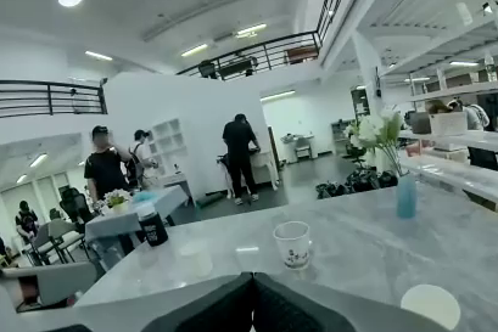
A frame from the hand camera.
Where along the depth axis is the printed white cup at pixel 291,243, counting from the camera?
13.6 inches

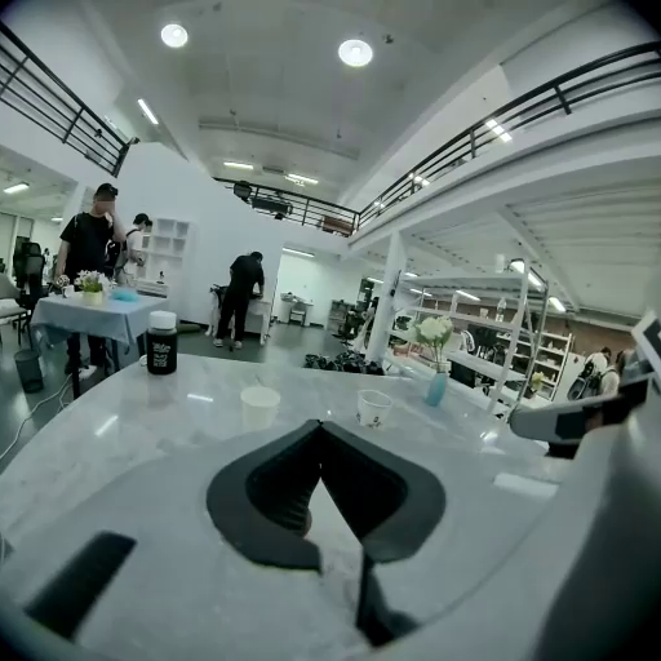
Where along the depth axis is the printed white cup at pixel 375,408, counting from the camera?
14.6 inches

